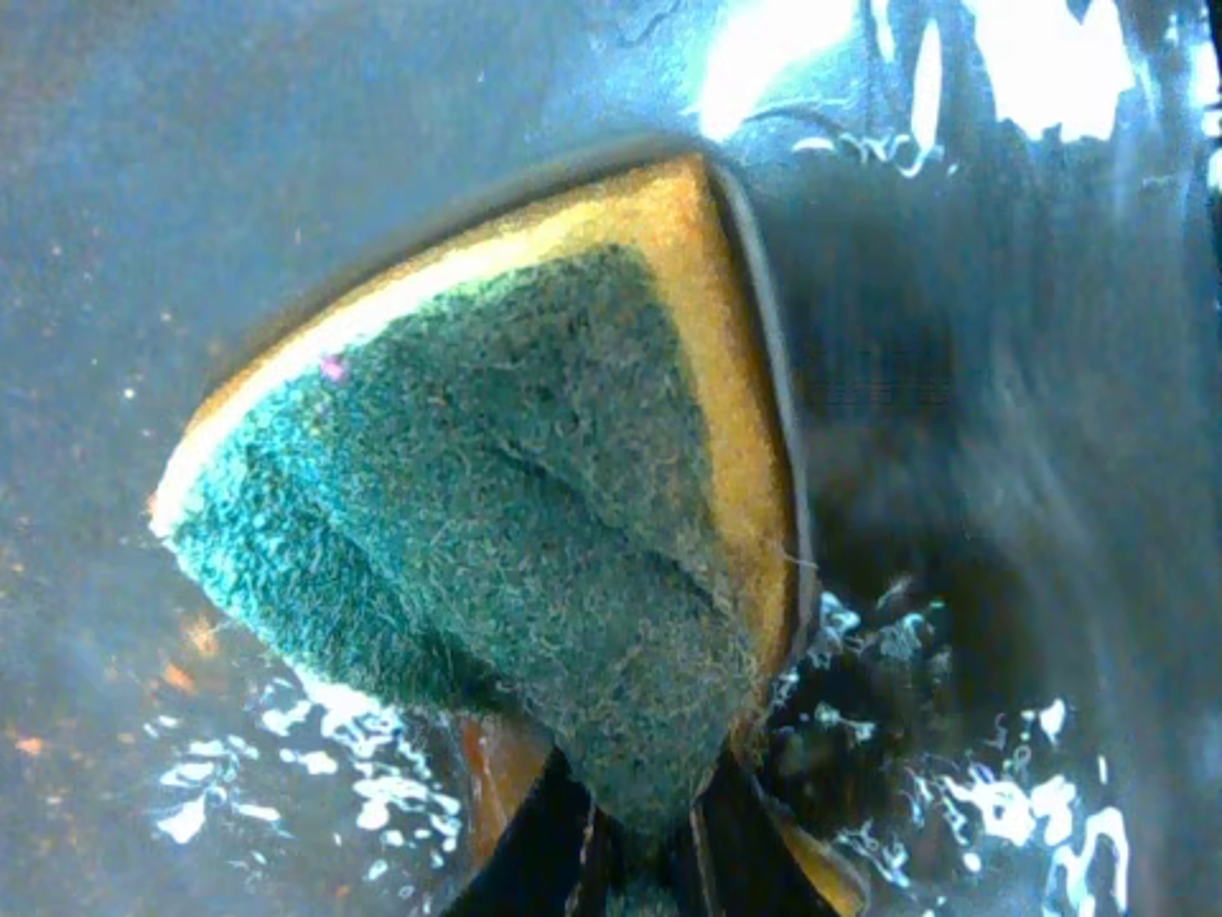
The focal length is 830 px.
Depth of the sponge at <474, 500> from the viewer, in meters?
0.075

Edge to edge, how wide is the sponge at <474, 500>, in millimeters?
52

